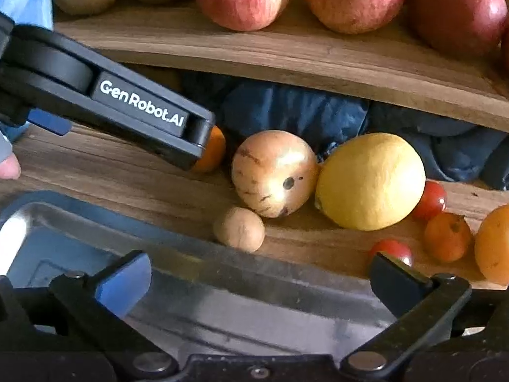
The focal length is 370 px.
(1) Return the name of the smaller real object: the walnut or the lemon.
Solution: the walnut
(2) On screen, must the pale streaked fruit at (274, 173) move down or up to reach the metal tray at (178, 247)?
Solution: down
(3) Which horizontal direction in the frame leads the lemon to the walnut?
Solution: left
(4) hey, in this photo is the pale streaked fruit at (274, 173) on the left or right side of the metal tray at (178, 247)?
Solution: right
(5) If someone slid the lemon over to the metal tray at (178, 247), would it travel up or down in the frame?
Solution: down
